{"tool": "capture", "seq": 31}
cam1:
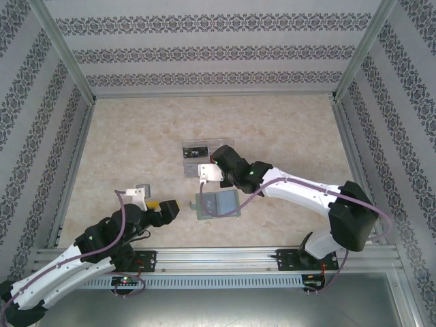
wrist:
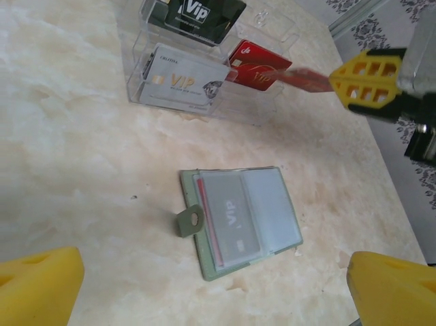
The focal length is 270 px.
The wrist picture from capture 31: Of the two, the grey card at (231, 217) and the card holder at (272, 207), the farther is the card holder.
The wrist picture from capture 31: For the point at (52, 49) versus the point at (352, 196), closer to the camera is the point at (52, 49).
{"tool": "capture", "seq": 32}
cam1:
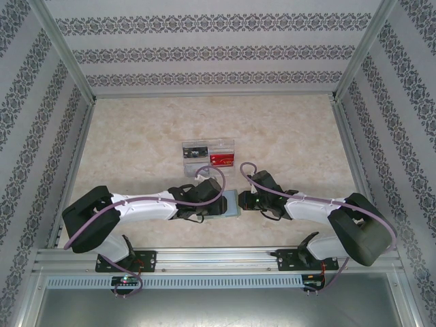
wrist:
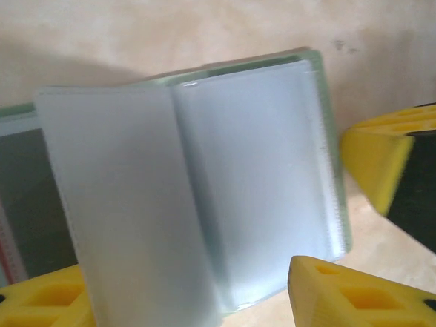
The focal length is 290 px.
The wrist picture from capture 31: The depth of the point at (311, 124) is 488 mm.
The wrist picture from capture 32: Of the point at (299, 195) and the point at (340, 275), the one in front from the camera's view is the point at (340, 275).
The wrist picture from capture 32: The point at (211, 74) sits 119 mm from the camera.
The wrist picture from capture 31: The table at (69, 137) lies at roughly 210 mm from the camera.
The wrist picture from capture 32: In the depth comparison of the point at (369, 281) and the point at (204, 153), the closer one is the point at (369, 281).
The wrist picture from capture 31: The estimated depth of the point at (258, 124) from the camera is 379 mm.
